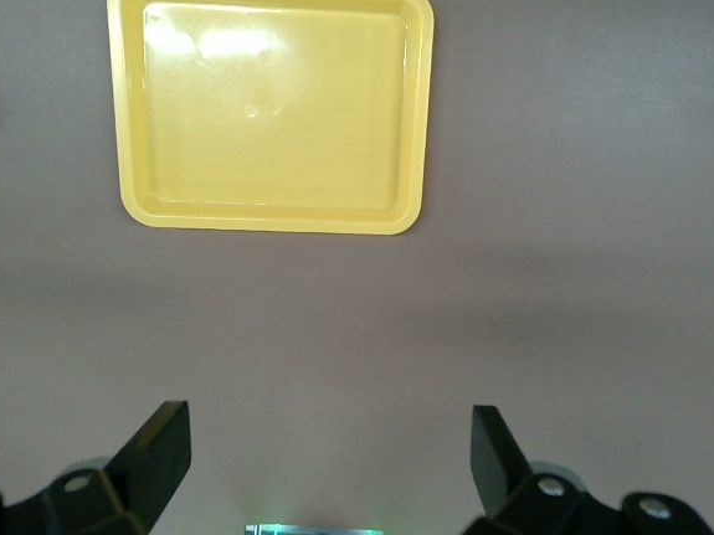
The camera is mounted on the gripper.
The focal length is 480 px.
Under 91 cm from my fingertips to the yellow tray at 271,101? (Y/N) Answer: Y
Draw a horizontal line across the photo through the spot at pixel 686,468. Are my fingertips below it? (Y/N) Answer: N
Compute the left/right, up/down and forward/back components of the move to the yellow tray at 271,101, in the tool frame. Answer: 9.3 cm left / 17.0 cm up / 40.0 cm forward
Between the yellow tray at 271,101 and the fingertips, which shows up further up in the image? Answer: the yellow tray at 271,101
